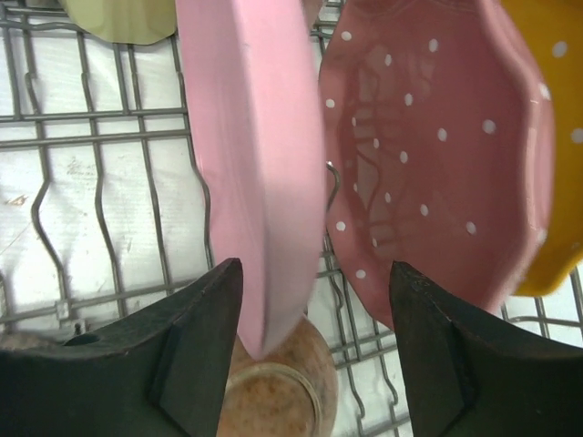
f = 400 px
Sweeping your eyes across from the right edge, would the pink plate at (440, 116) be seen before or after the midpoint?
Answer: before
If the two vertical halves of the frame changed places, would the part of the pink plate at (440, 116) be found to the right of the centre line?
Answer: no
